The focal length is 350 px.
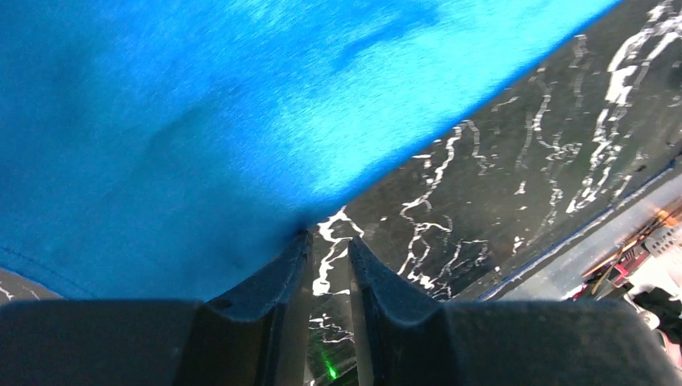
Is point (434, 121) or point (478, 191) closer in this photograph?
point (434, 121)

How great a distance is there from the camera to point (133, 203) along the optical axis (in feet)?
0.349

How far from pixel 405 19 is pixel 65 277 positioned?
13.8cm

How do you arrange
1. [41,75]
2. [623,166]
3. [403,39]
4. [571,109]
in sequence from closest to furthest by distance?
[41,75]
[403,39]
[571,109]
[623,166]

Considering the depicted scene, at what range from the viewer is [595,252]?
1.848 feet

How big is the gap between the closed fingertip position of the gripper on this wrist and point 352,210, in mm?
28

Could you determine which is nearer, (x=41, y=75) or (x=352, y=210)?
(x=41, y=75)

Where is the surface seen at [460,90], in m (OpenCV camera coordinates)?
(0.049, -0.041, 0.135)

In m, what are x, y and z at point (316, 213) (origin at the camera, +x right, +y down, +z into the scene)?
(-0.007, 0.007, 0.144)

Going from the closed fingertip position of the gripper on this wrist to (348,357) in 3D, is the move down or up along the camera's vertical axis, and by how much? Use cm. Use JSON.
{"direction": "down", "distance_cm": 13.5}

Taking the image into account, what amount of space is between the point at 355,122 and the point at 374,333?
7.9cm

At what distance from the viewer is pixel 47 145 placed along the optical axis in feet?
0.286

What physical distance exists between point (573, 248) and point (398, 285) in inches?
19.01

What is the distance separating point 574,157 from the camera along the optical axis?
25.7 centimetres

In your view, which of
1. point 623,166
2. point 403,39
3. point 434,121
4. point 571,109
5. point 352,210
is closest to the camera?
point 403,39

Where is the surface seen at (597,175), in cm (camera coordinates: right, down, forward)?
(23.7, -1.9, 31.0)

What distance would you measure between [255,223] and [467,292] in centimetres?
30.3

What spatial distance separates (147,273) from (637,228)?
2.557 ft

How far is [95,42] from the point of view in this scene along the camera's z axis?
7.9 centimetres

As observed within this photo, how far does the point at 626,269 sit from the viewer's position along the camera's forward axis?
812 millimetres

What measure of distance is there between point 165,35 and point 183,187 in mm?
46

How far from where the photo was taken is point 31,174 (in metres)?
0.090

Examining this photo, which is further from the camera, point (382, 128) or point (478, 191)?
point (478, 191)

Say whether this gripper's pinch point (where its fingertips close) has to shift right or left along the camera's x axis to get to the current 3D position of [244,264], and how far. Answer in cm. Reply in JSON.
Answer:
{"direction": "left", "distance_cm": 3.5}

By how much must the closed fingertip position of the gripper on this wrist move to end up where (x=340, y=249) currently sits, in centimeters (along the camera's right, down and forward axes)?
(0.6, 1.2, 4.2)

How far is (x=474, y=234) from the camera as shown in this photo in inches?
10.53

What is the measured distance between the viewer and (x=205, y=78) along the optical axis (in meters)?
0.093
